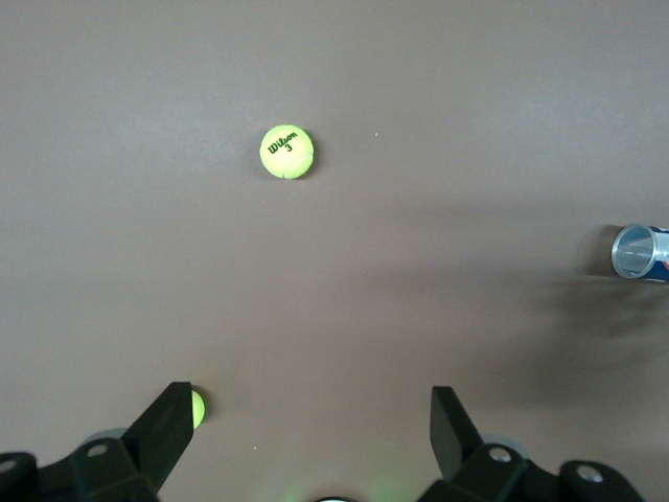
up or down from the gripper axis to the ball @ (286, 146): up
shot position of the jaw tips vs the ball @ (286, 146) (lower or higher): lower
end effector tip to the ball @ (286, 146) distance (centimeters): 39.1
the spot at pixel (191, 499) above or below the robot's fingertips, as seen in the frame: below
